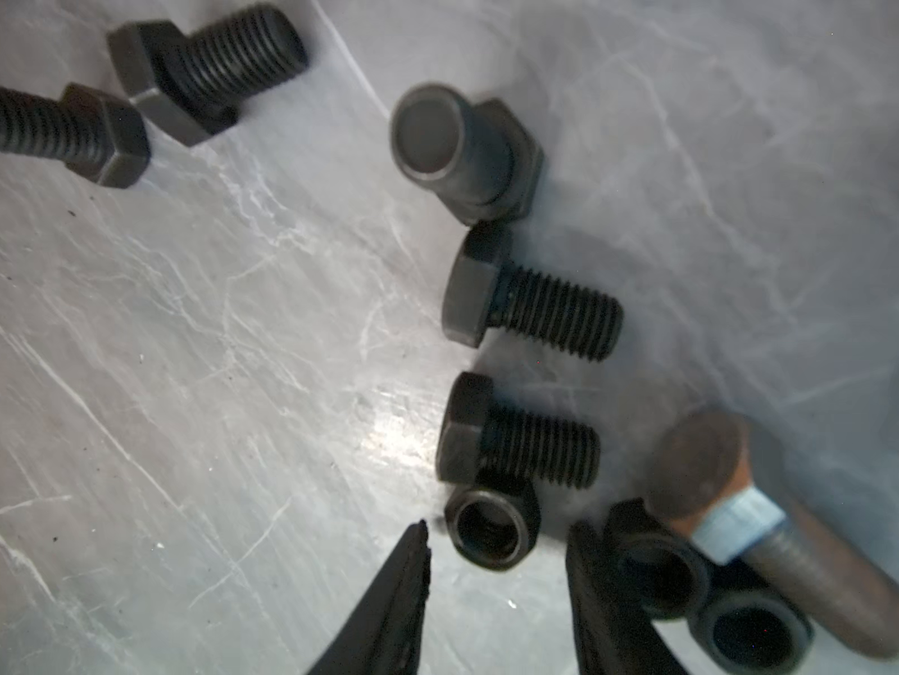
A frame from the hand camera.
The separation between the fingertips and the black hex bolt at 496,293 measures 6 cm.
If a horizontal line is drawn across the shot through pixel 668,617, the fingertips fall above it.
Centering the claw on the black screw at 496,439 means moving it 0 cm right and 3 cm up.
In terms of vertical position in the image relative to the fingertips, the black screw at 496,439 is further up.
